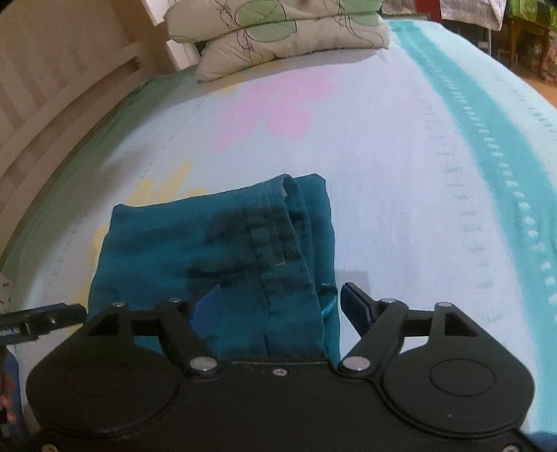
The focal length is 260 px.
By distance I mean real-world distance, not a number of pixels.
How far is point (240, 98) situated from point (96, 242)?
40.2 centimetres

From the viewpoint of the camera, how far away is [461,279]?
163mm

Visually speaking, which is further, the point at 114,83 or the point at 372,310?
the point at 114,83

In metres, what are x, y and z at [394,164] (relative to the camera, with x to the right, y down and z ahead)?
(0.117, -0.071, 0.251)

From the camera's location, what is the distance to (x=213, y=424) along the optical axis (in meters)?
0.04

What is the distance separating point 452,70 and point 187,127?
552 millimetres

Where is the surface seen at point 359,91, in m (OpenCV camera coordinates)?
(0.125, -0.227, 0.368)

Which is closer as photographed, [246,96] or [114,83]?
[246,96]

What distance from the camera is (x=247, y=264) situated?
0.17 meters

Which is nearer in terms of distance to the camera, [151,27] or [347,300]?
[347,300]

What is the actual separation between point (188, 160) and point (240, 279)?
0.30 meters

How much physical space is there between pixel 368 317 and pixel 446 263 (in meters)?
0.12

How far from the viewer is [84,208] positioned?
0.48 m

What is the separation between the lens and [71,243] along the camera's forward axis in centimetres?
40.5

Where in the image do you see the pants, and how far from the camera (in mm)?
(216, 250), 189 mm

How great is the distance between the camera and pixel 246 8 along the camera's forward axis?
1.486ft

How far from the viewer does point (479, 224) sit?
180mm

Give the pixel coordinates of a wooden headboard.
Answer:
[52, 87]

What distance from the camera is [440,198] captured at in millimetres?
208
